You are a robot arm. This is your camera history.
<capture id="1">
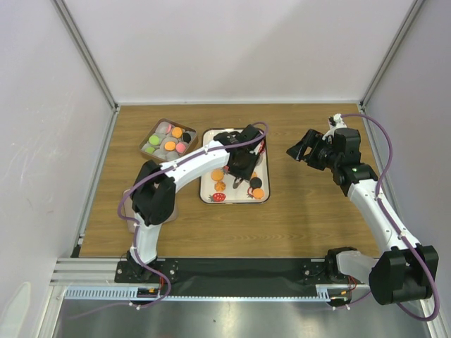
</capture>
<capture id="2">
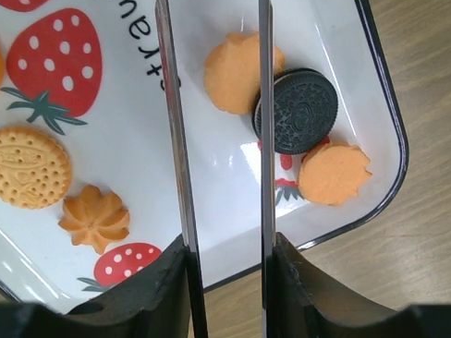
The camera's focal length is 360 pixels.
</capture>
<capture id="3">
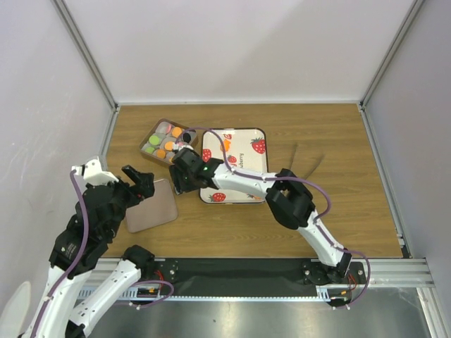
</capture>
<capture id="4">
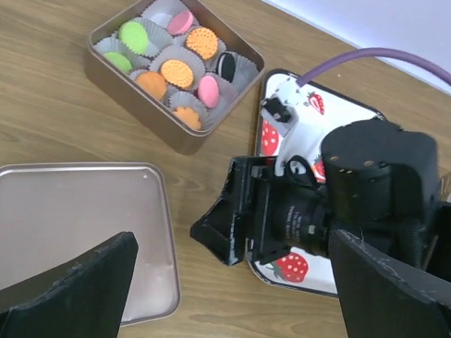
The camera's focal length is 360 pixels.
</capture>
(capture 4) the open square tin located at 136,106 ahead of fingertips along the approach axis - 29.5 centimeters.
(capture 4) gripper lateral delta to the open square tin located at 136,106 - 12.3 centimeters to the left.
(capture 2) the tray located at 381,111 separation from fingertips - 11.4 centimeters.
